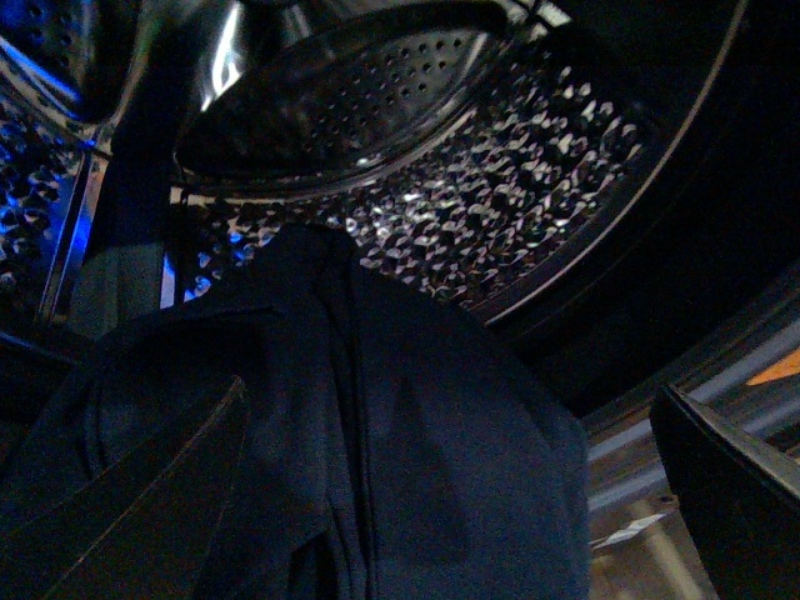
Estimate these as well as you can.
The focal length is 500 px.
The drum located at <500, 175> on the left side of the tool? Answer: No.
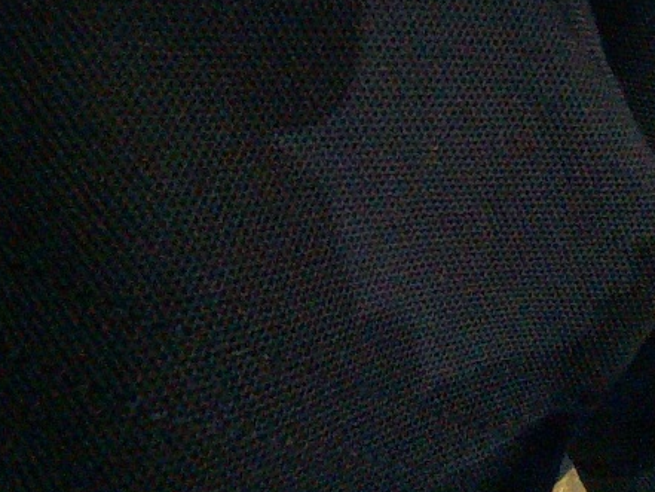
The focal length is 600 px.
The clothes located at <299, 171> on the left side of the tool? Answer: Yes.
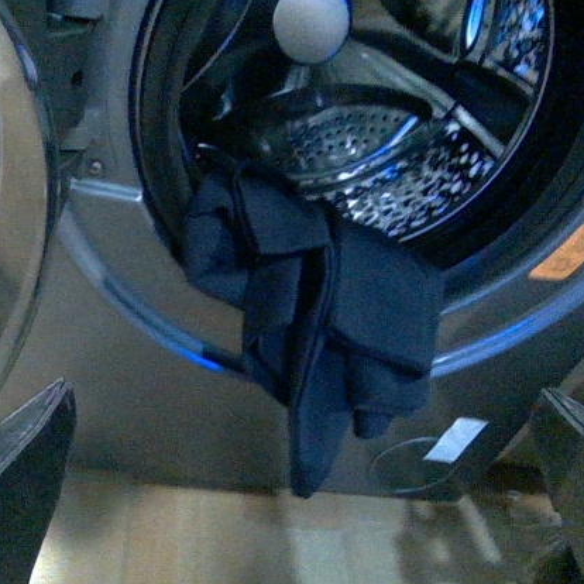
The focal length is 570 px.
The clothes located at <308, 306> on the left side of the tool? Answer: No.
